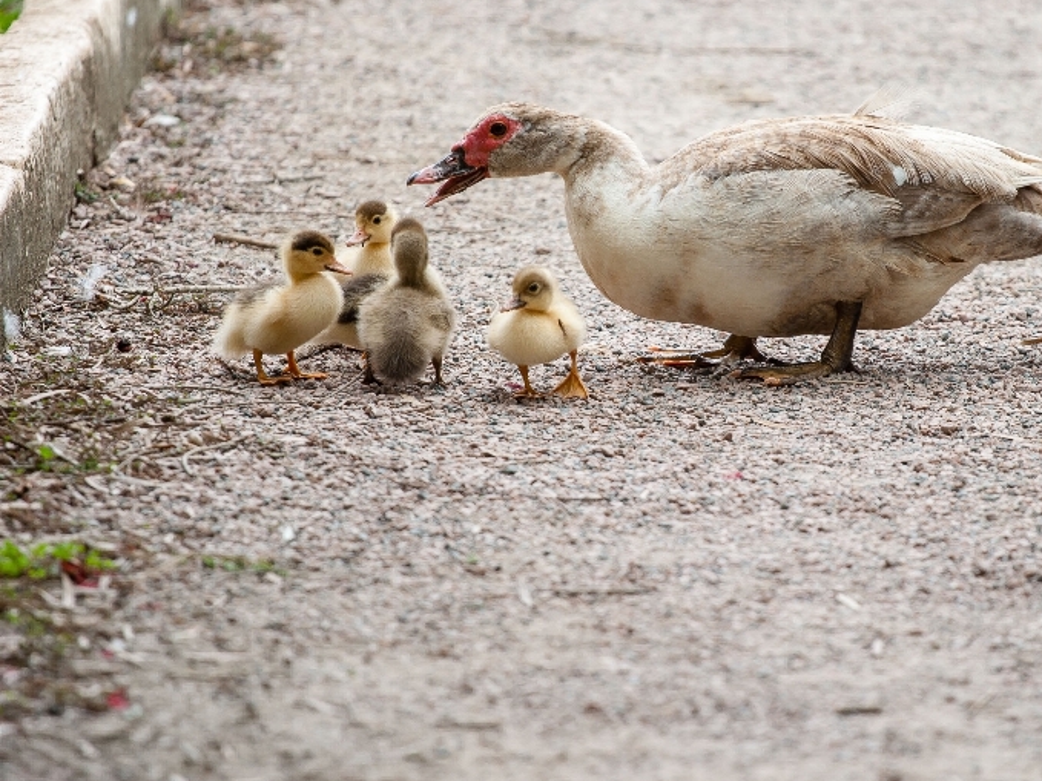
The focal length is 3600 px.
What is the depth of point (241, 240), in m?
12.066
